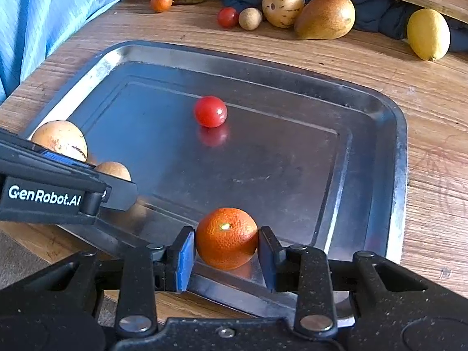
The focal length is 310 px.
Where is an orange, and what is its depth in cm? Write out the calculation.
Position in the image: (227, 237)
Edge pixels: (225, 271), (228, 207)
Apparent size = sqrt((228 - 225)**2 + (271 - 207)**2) = 64 px
Physical size ~ 3.1 cm
Distance = focal length * physical size / apparent size = 310 * 3.1 / 64 = 15.0 cm
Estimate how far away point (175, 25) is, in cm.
35.3
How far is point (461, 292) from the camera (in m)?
0.15
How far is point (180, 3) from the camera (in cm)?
38.6
